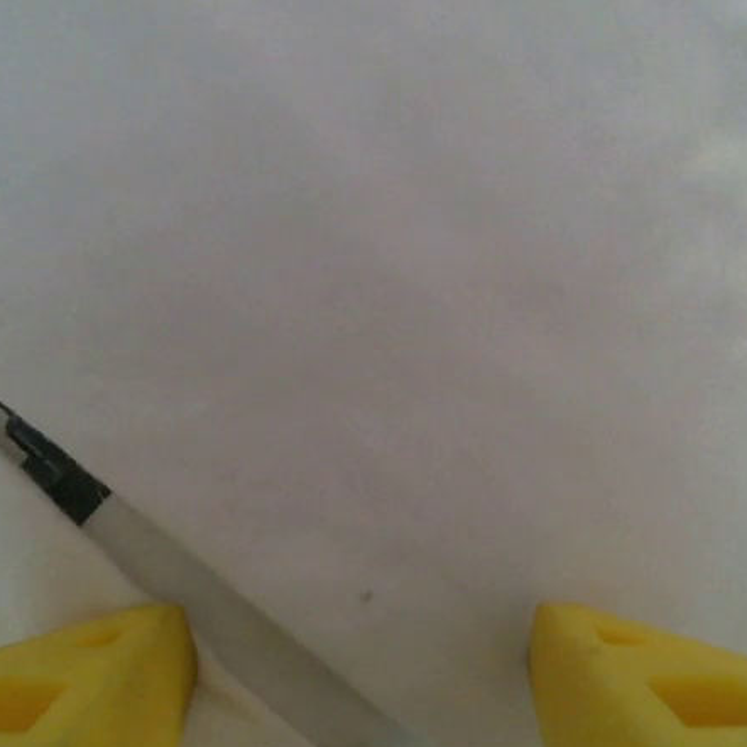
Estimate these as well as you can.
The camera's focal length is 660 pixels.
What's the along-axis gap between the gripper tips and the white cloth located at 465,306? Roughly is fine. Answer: 2 cm
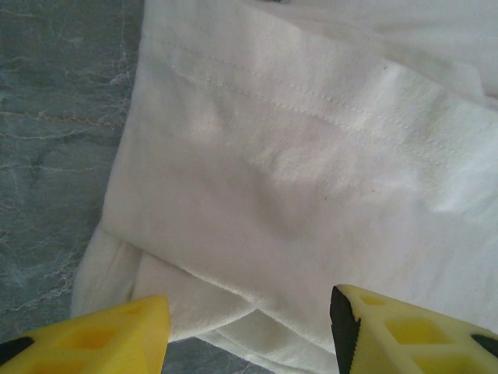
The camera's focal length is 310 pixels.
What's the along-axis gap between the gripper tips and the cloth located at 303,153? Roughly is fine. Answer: 4 cm
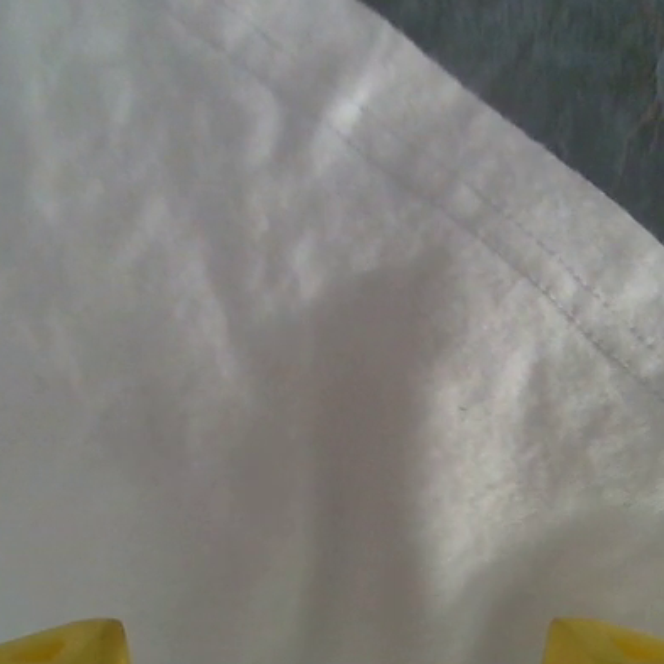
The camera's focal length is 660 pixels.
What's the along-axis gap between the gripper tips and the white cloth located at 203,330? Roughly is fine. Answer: 5 cm
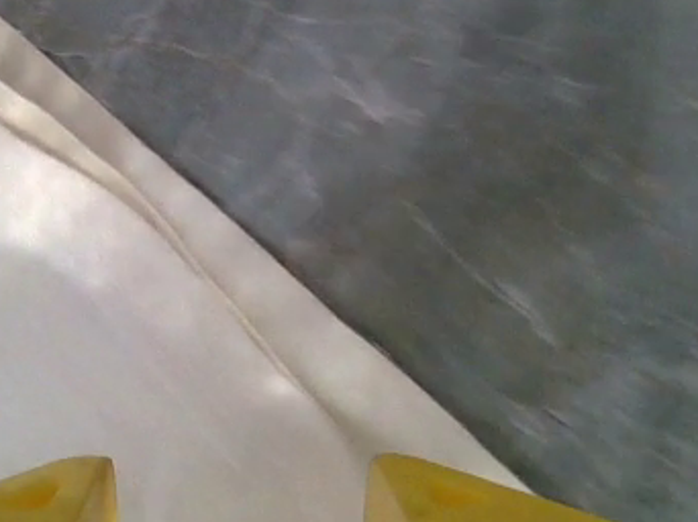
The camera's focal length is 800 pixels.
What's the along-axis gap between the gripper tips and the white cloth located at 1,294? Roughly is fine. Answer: 7 cm
